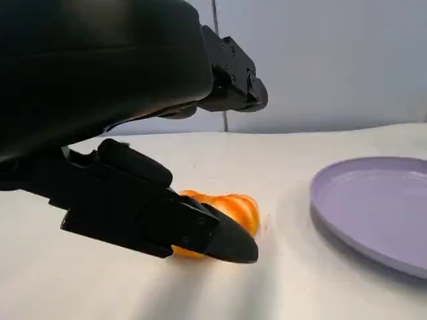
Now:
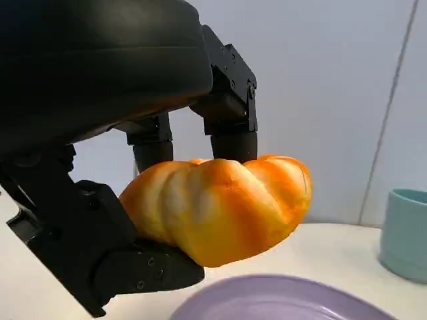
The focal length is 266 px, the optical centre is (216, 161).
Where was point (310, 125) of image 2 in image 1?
[377, 38]
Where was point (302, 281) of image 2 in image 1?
[393, 159]
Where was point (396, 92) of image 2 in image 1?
out of view
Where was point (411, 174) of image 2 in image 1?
out of view
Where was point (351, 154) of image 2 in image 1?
[419, 57]
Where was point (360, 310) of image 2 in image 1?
out of view
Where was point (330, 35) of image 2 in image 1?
out of view
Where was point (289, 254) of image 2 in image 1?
[372, 148]
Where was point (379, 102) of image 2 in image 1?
out of view
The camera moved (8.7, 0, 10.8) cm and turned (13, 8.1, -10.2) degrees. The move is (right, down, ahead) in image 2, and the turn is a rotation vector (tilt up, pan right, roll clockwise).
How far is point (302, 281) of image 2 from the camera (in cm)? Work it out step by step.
Same point in image 1: (393, 159)
Lens distortion: small
Corrected for the turn = (393, 159) rotated by (-13, -8.1, 10.2) degrees = (341, 245)
Parallax in x = 341 - 302 = 39 px
Pixels from centre = 341 - 216 = 125 px
Depth = (focal length × move right - pixels from centre × move ahead) / parallax = (266 × 8.7 - 125 × 10.8) / 39 = (2314.2 - 1350) / 39 = 964.2 / 39 = 24.7 cm
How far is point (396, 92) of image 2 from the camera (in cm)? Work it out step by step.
Same point in image 1: out of view, so can't triangulate
Depth by eye ≈ 38.1 cm
